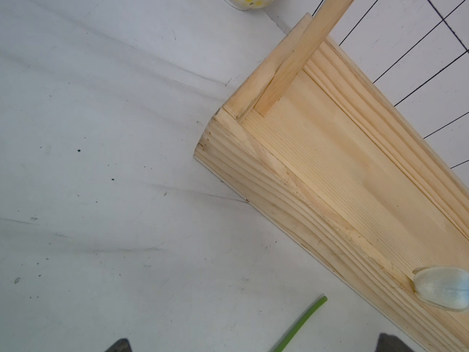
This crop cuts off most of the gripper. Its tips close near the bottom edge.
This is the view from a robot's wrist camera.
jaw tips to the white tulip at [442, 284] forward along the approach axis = 89 millimeters.
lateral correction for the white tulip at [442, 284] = Right.
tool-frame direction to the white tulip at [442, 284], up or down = Down.
